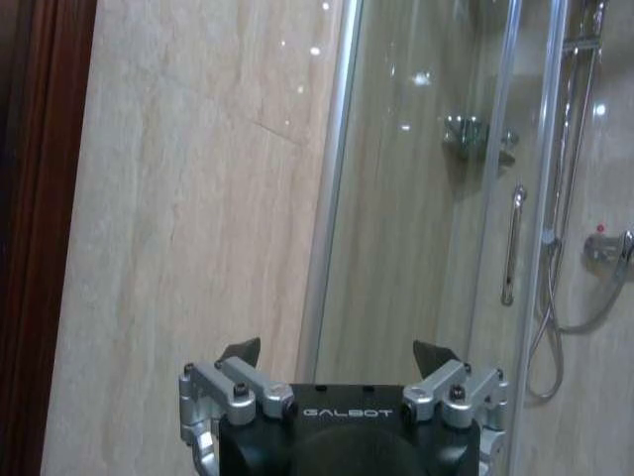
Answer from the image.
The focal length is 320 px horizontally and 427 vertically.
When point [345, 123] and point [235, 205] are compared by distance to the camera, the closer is point [235, 205].
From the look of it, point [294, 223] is 0.752 m from the camera.
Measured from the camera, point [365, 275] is 0.718 m away.
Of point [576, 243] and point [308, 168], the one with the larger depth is point [576, 243].
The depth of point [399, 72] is 0.724 m.
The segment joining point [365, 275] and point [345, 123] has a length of 0.291 m.
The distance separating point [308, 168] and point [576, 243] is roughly 0.962 m.
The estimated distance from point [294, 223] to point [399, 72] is 0.349 m.
